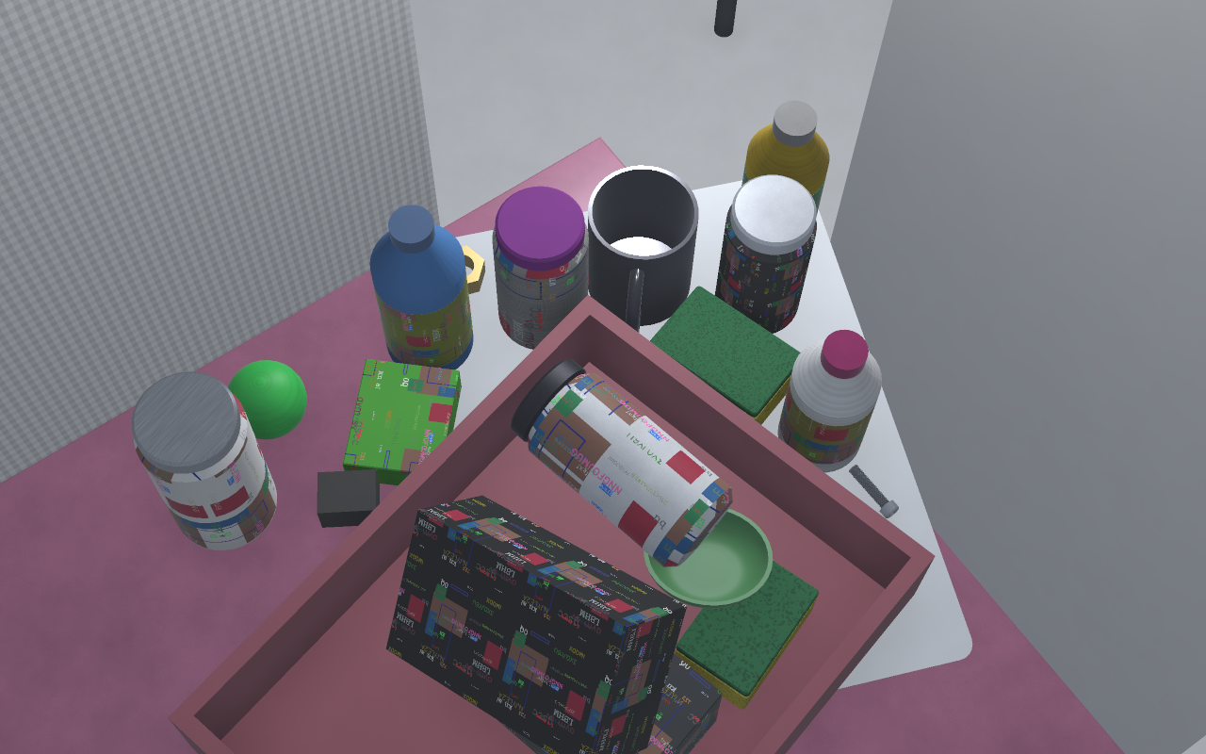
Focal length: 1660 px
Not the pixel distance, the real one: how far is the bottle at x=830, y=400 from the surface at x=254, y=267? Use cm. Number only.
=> 87.1
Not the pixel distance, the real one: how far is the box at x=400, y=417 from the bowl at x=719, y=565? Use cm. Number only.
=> 25.0
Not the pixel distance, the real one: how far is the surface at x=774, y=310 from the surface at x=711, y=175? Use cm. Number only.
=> 112.3
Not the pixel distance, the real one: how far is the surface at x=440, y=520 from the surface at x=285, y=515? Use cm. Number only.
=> 21.5
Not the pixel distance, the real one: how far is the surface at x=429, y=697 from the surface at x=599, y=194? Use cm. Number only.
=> 37.3
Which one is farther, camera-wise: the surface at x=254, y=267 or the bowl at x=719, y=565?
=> surface at x=254, y=267
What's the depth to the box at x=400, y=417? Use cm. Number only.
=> 117.8
